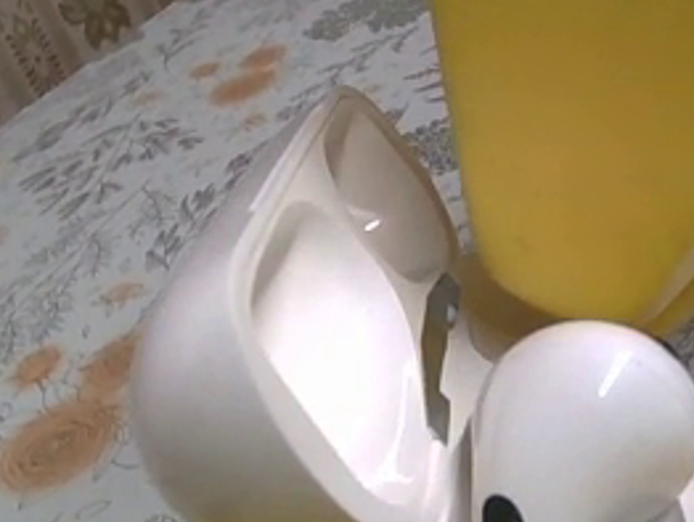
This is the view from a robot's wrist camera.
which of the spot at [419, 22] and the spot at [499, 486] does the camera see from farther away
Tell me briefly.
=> The spot at [419, 22] sits farther back.
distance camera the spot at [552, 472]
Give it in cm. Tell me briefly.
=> It's roughly 6.4 centimeters from the lens.
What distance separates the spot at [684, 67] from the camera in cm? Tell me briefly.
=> Around 6.1 centimeters.
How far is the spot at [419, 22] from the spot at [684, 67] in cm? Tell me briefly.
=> Approximately 56.1 centimeters.
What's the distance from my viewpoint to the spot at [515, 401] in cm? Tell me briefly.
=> Around 6.7 centimeters.
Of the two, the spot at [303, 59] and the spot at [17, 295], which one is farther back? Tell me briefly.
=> The spot at [303, 59], by depth.
